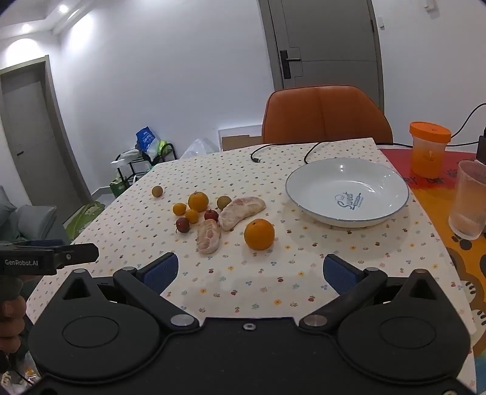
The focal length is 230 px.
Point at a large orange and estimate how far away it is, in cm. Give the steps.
Position in the image: (258, 232)
Edge pixels: (259, 218), (259, 250)
Apparent size = 250 − 218 = 32 px
Physical size ≈ 4.2 cm
Depth = focal length × physical size / apparent size = 230 × 4.2 / 32 = 30.2 cm
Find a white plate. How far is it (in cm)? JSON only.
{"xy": [346, 192], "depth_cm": 38.0}
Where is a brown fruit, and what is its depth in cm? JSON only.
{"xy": [183, 225], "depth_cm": 36.0}
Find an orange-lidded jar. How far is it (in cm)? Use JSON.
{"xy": [431, 137], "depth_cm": 32.9}
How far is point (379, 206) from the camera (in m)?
0.325
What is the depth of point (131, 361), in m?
0.036
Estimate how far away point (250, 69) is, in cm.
157.1
